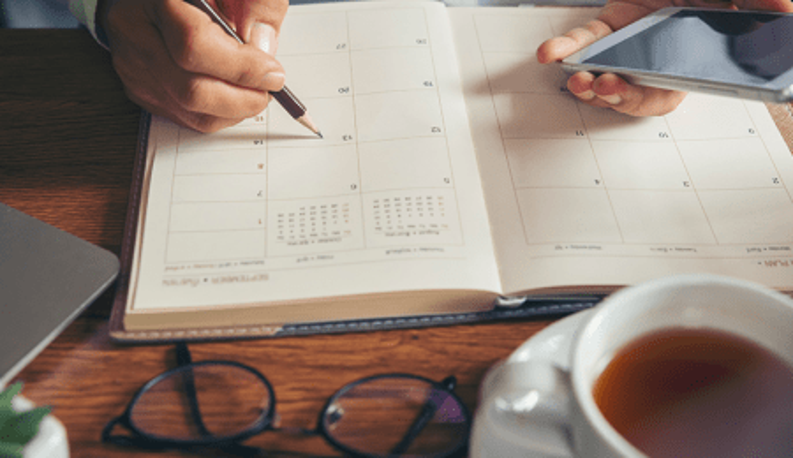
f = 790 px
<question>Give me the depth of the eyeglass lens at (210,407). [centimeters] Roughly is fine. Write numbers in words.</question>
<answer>twenty-eight centimetres</answer>
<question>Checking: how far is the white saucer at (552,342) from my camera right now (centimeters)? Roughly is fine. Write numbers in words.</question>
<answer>twenty-six centimetres</answer>
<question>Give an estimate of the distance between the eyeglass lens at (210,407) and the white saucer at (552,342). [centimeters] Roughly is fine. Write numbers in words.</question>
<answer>twelve centimetres</answer>
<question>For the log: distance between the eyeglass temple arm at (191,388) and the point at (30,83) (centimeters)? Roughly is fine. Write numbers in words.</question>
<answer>twenty centimetres</answer>
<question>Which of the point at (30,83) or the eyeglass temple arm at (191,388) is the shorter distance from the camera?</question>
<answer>the eyeglass temple arm at (191,388)</answer>
